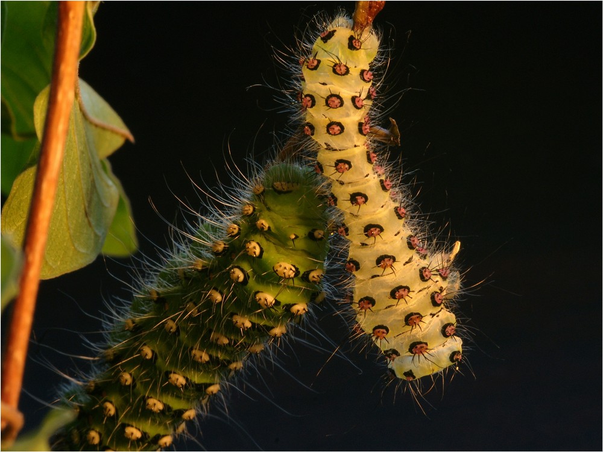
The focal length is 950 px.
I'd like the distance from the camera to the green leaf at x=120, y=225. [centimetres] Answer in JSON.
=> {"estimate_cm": 12.6}
